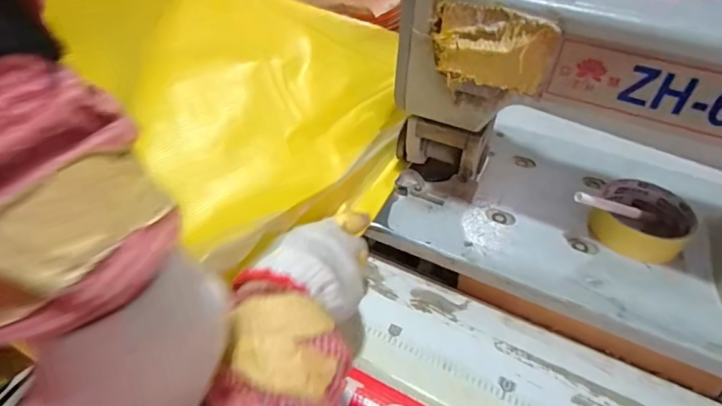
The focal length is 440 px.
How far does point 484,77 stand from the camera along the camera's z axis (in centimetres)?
32.9

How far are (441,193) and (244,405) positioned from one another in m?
0.285

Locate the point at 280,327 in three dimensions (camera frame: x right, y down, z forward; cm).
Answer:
(-4.5, 7.0, 24.6)

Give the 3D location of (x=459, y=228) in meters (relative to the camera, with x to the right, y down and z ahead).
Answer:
(0.092, 0.024, 0.410)

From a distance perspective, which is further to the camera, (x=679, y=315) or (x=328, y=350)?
(x=679, y=315)

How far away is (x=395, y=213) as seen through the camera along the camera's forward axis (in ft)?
1.392

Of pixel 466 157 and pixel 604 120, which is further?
pixel 466 157

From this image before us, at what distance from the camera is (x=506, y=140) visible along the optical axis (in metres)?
0.516

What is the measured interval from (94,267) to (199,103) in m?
0.290

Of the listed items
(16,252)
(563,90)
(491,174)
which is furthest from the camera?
(491,174)

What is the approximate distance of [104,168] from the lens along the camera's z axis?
0.474 feet

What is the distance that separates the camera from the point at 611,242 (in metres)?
0.395

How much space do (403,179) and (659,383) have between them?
0.926 ft

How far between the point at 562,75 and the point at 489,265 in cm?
16.4

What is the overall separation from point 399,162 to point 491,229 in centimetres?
12.3

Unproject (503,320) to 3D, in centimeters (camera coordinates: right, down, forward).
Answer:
(12.9, 10.7, 39.9)

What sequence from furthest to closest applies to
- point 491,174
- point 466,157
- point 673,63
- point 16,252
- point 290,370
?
point 491,174 → point 466,157 → point 673,63 → point 290,370 → point 16,252

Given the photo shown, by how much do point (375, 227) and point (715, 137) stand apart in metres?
0.262

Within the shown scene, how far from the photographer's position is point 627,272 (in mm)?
378

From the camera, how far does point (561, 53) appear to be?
0.303m

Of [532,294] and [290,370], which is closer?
[290,370]

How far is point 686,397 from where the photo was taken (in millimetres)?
357

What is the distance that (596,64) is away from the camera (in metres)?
0.299
